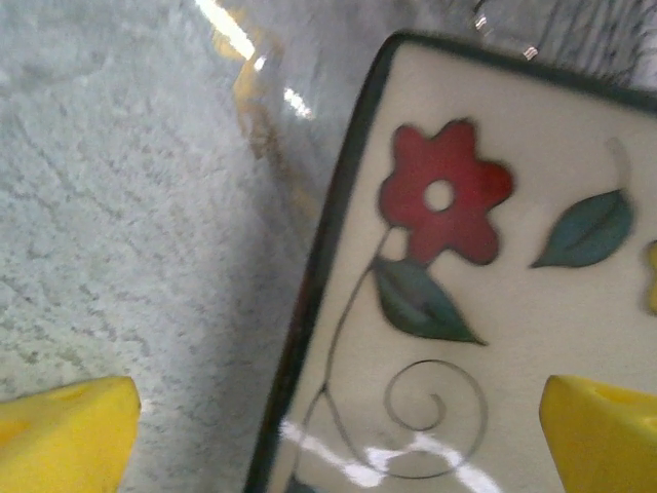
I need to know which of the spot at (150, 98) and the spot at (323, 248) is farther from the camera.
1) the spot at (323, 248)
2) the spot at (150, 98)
1
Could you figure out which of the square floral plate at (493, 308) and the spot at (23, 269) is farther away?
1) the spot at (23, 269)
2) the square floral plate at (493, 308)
2
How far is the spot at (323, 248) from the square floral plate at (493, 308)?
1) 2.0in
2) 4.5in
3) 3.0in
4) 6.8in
1
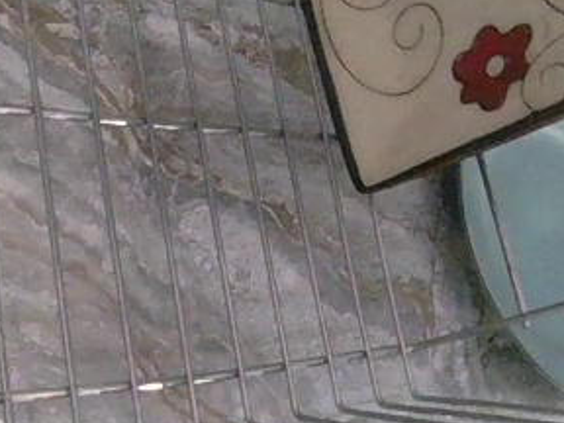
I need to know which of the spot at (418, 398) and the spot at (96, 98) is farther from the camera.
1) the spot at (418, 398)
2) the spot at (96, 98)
1
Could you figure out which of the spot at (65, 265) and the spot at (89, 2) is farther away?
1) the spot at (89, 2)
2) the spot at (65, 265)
1
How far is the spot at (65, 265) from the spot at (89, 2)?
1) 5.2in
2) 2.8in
1
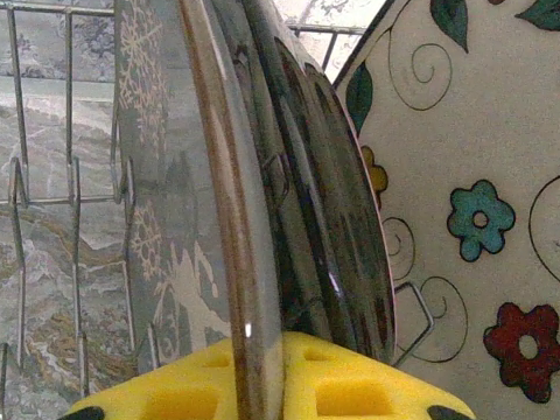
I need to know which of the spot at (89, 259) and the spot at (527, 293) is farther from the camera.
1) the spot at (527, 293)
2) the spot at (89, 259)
2
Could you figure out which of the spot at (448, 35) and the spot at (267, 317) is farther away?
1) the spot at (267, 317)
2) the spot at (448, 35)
2
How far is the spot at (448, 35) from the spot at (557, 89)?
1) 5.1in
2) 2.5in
2
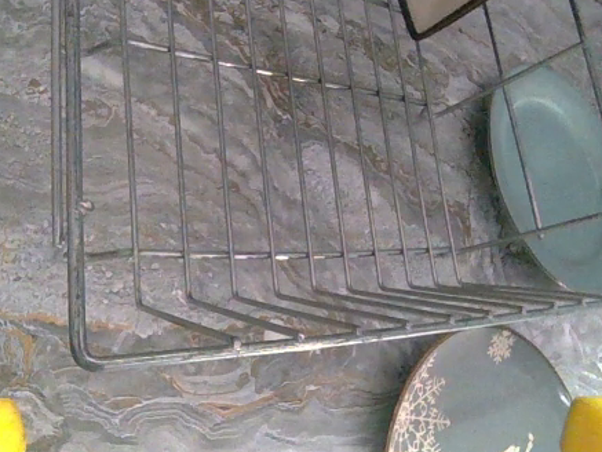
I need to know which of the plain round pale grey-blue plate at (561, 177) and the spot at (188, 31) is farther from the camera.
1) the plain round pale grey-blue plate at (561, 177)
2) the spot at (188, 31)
1
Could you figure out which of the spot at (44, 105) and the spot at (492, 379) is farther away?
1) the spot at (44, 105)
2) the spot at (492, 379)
2
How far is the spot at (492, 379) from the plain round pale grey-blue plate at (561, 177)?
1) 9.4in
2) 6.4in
1
